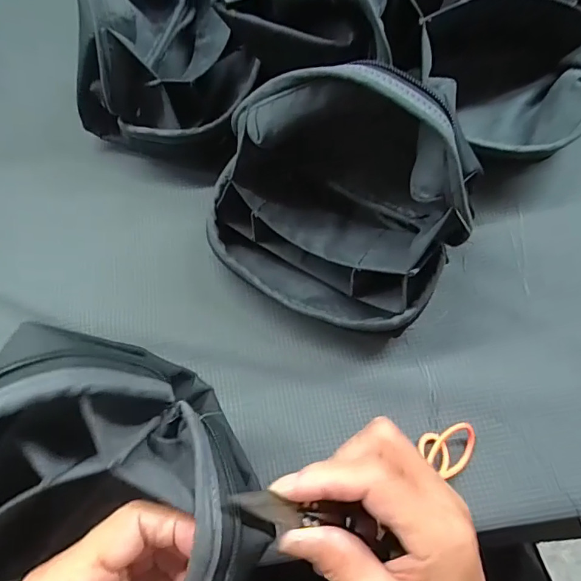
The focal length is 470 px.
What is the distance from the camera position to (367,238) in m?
0.313

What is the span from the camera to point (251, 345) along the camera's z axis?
0.345 meters

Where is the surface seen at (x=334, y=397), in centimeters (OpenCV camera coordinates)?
(3.2, 7.7, 33.7)

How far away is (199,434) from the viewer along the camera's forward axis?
0.658 feet

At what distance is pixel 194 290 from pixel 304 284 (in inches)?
3.62

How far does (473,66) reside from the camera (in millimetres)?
531

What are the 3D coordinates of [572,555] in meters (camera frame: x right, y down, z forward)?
(0.573, 0.539, 0.949)

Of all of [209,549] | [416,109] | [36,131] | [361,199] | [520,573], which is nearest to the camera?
[209,549]

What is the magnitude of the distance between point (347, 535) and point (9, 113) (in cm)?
45.7

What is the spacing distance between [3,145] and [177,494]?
0.382 metres

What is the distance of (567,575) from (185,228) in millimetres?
1062

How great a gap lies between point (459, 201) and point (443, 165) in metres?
0.021

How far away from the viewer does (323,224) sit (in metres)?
0.323

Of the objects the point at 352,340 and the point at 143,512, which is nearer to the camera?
the point at 143,512

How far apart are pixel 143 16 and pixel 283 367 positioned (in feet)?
1.042

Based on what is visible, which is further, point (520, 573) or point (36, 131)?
point (36, 131)

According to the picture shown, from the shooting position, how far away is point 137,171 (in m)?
0.405

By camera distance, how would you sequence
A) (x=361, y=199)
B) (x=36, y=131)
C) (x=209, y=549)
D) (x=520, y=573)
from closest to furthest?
(x=209, y=549), (x=361, y=199), (x=520, y=573), (x=36, y=131)

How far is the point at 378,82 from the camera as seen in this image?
23.4 centimetres

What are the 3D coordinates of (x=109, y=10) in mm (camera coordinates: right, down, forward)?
(-120, -186, 310)

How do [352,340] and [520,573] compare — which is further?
[520,573]

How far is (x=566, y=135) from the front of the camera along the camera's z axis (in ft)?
1.115

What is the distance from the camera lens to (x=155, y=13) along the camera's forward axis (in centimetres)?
40.3
